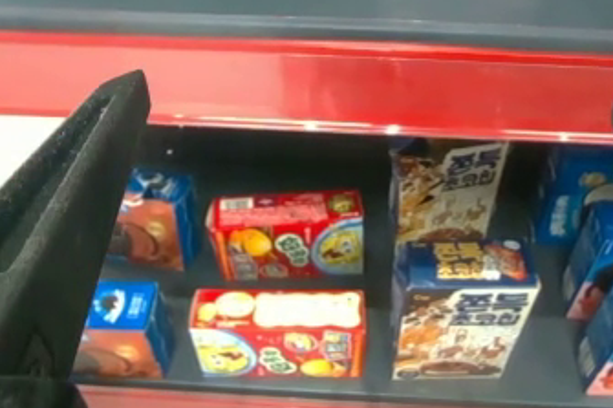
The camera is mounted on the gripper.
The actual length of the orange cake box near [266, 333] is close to 15.2 centimetres.
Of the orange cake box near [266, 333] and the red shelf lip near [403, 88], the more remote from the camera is the orange cake box.
